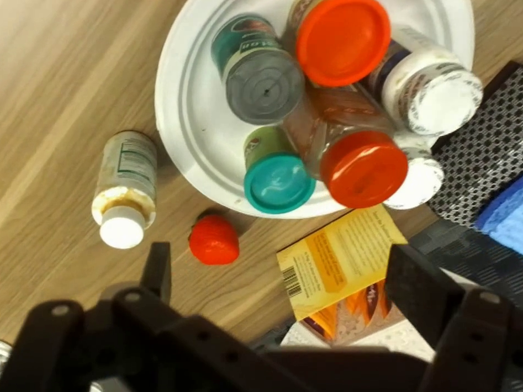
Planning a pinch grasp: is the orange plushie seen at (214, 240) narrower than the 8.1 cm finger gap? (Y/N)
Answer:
Y
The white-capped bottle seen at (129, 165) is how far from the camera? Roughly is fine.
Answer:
The white-capped bottle seen at (129, 165) appears at a camera distance of 27 cm.
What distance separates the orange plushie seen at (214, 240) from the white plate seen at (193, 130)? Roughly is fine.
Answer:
Measured in 3D, the distance from the orange plushie seen at (214, 240) to the white plate seen at (193, 130) is 10 cm.
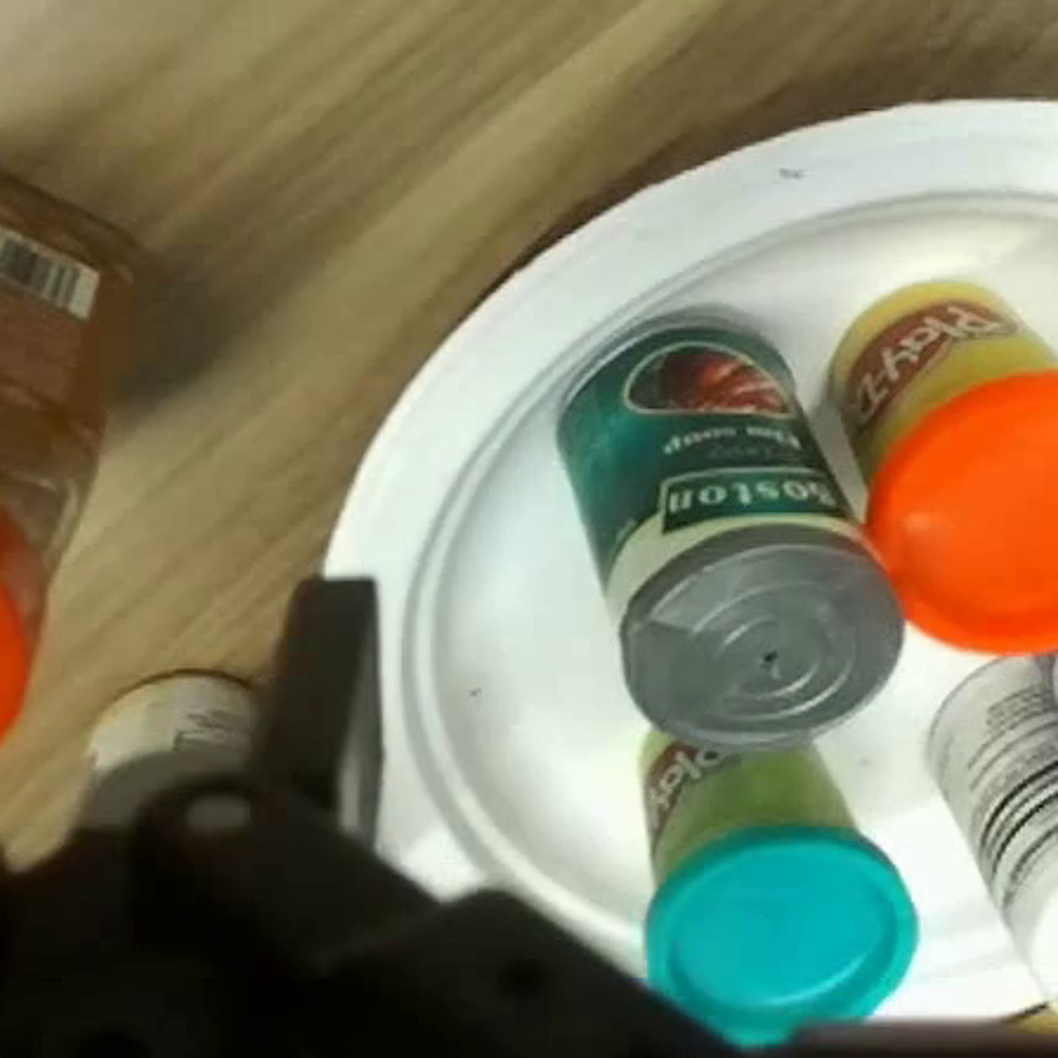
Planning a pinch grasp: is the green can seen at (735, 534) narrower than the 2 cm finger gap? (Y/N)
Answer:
N
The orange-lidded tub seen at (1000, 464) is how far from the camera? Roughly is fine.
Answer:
The orange-lidded tub seen at (1000, 464) appears at a camera distance of 27 cm.
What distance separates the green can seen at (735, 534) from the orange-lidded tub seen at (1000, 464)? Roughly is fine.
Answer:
Measured in 3D, the distance from the green can seen at (735, 534) to the orange-lidded tub seen at (1000, 464) is 4 cm.
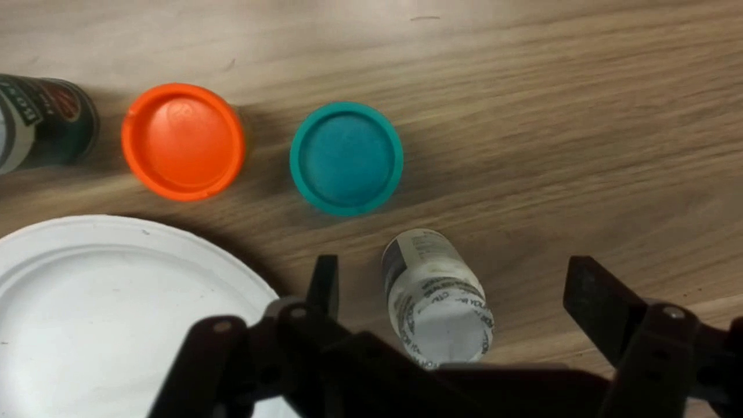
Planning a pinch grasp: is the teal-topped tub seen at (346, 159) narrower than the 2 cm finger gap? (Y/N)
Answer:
N
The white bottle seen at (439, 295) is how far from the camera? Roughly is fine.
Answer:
The white bottle seen at (439, 295) appears at a camera distance of 18 cm.
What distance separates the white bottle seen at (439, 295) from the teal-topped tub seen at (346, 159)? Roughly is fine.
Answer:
Measured in 3D, the distance from the white bottle seen at (439, 295) to the teal-topped tub seen at (346, 159) is 7 cm.
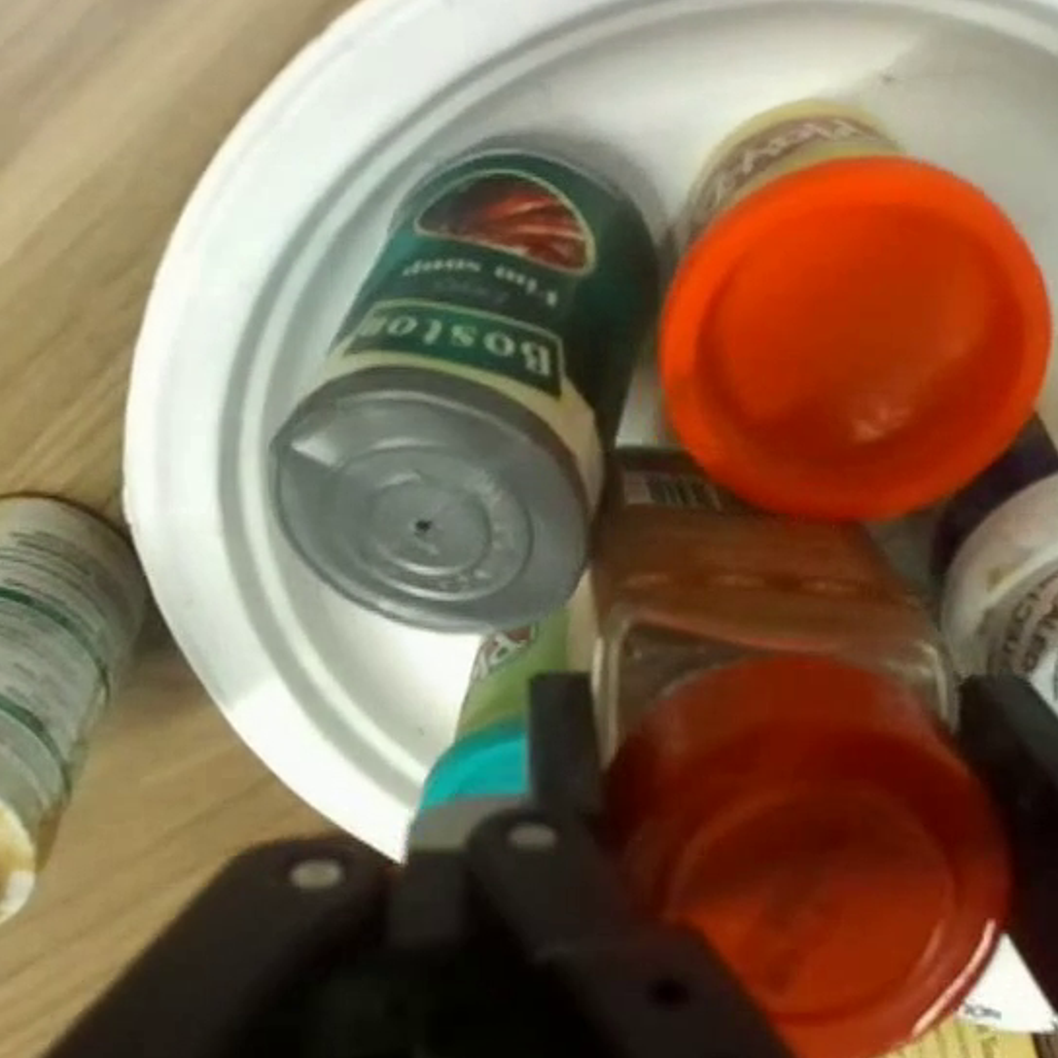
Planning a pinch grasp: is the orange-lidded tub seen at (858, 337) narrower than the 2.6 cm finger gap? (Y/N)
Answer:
N
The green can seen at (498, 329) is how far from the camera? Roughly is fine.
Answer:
The green can seen at (498, 329) appears at a camera distance of 19 cm.
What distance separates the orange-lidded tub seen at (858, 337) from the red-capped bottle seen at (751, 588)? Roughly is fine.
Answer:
Measured in 3D, the distance from the orange-lidded tub seen at (858, 337) to the red-capped bottle seen at (751, 588) is 4 cm.
